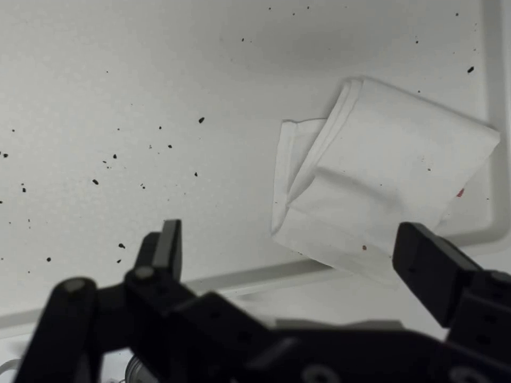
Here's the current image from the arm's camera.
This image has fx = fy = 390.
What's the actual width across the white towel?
183 mm
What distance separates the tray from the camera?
398 mm
